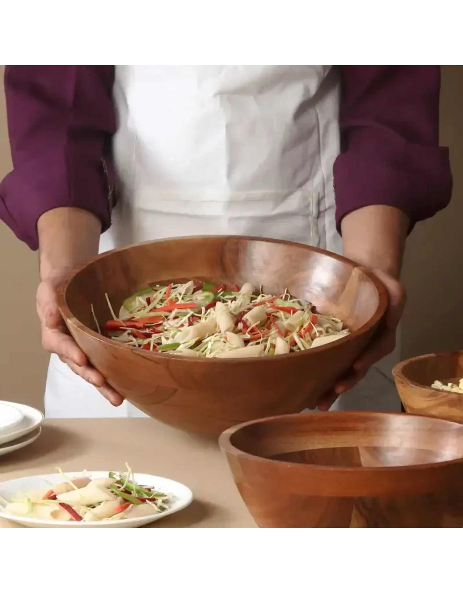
[request] How much farther off is the white apron at column 223, row 179 than point column 106, row 307?
[reply] 0.29 m
[request] Does the camera see the purple sleeve at column 392, row 142 from a shorter distance than point column 291, row 473? Yes or no?
[reply] no
[request] Can you tell how far point column 84, row 69 is from the camera?
[reply] 1.72 m
[request] How much distance separates the camera from point column 250, row 216?
[reply] 1.71 m
[request] How far is the white apron at column 223, row 179 to the purple sleeve at column 392, row 142?
[reply] 0.22 m
[request] Checking: how far is point column 106, row 307 from point column 291, row 473?
[reply] 0.52 m
